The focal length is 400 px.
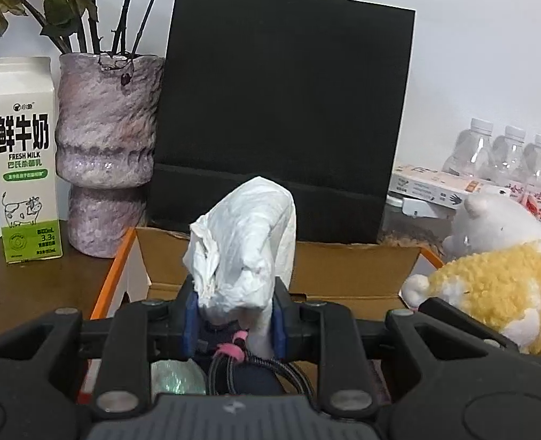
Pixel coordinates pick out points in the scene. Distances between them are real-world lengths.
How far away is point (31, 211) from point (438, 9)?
1.877ft

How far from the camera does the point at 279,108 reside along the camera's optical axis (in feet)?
1.290

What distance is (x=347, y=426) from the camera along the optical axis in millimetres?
57

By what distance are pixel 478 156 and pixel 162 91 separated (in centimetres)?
41.7

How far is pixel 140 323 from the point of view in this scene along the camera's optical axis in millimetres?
88

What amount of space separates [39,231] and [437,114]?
0.529 meters

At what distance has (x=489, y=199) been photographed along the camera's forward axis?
20.7 centimetres

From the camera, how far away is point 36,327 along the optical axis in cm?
8.1

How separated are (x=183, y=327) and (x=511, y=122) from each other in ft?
1.903

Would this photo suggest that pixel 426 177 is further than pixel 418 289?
Yes

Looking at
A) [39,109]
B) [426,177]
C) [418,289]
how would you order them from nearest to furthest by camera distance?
[418,289]
[39,109]
[426,177]

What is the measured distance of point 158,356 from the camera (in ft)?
0.319

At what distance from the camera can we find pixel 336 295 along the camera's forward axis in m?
0.446

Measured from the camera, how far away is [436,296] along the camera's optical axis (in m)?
0.154

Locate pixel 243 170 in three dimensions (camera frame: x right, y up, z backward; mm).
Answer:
(-28, 52, -414)

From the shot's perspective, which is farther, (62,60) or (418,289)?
(62,60)

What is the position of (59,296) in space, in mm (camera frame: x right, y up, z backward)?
(-214, -83, -362)

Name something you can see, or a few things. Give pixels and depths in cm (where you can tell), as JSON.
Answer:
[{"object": "crumpled white paper wad", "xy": [245, 245], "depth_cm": 12.2}, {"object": "open cardboard box", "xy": [355, 264], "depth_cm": 43.3}, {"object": "pink tie", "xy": [237, 352]}]
